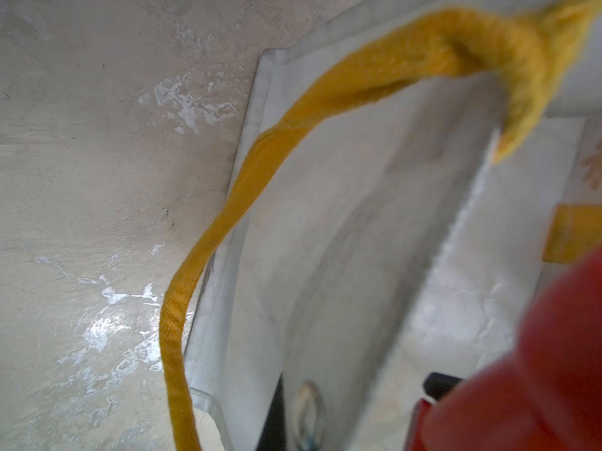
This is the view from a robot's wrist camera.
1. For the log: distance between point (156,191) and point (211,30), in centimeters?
13.6 centimeters
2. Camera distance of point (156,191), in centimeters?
21.4 centimeters
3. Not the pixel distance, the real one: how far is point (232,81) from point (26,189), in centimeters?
17.1 centimeters
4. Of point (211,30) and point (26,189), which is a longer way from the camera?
Point (211,30)
